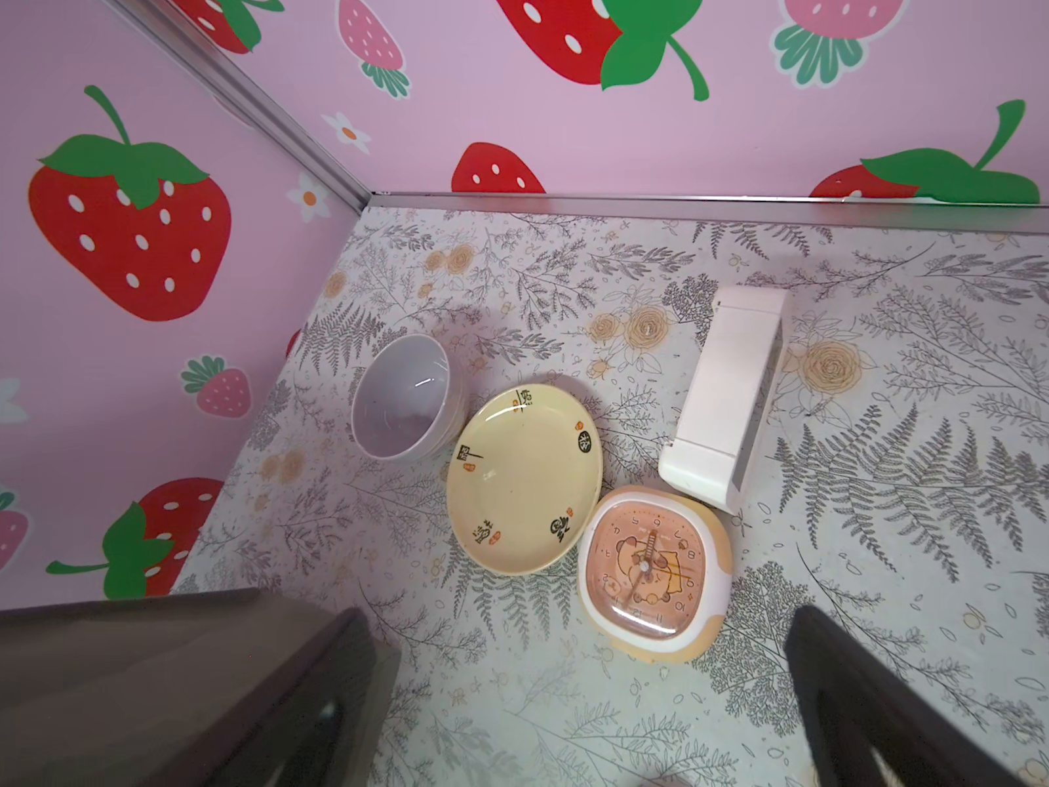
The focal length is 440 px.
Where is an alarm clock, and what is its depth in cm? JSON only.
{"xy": [655, 550], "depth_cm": 30.1}
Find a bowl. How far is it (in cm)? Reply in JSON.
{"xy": [410, 391], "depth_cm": 44.2}
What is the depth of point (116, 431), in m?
0.52
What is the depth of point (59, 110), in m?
0.44
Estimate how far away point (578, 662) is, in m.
0.32
